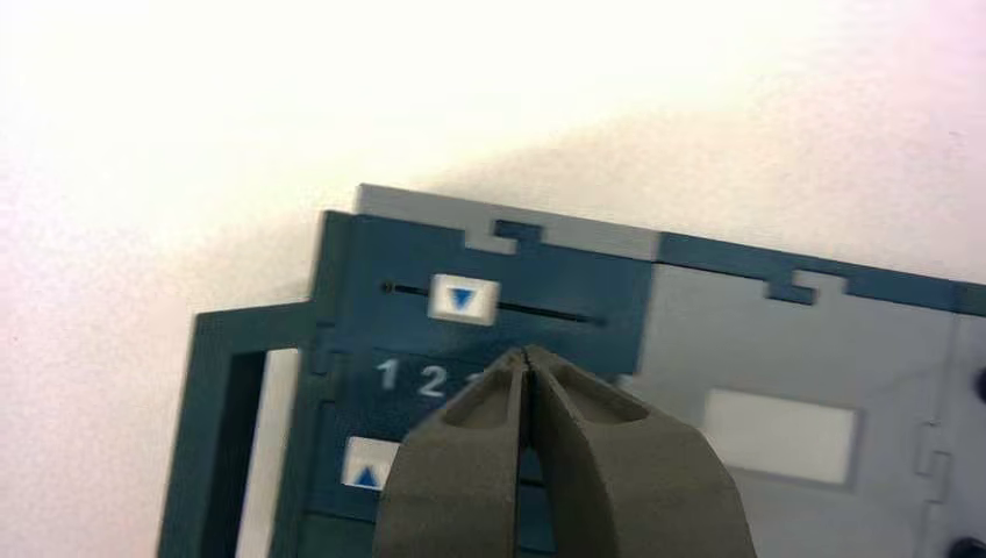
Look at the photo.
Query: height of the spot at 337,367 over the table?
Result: 3.4 inches
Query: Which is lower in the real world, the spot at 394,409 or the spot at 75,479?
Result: the spot at 75,479
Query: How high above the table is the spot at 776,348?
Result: 3.4 inches
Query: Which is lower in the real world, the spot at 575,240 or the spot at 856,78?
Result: the spot at 856,78
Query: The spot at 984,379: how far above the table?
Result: 3.4 inches
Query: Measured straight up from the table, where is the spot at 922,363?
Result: 3.4 inches
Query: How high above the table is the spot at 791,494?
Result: 3.4 inches
